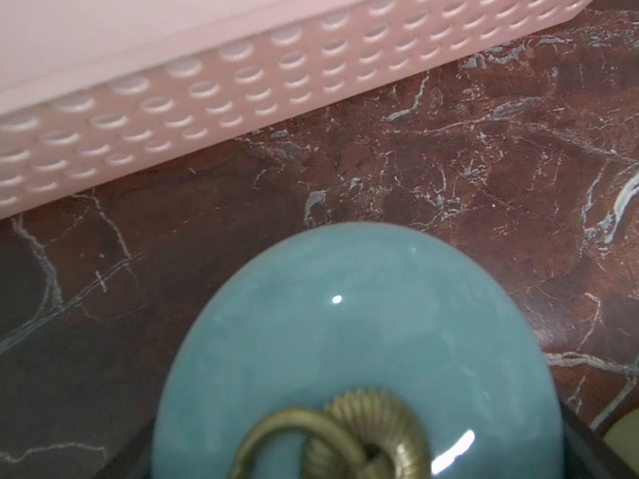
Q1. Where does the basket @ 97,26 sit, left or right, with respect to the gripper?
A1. left

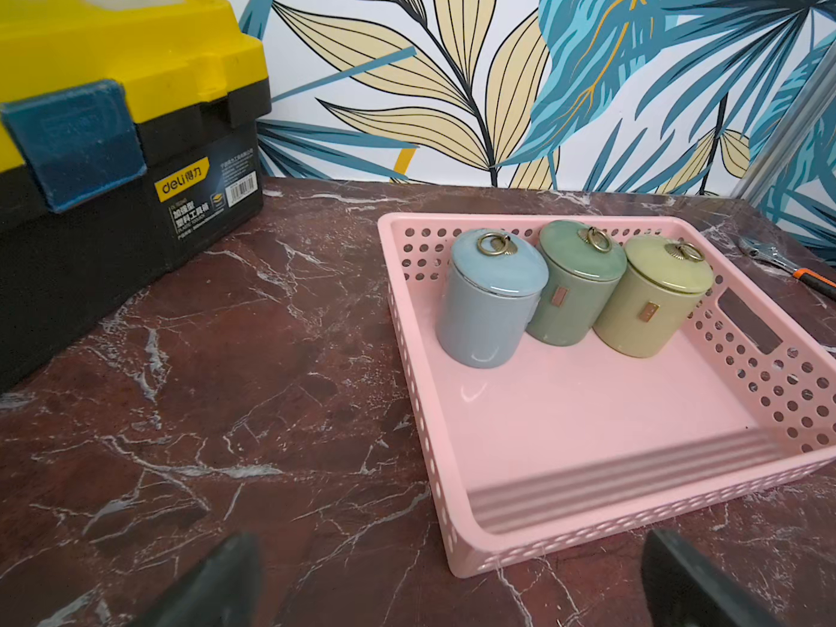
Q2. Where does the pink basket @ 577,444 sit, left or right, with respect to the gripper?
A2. right

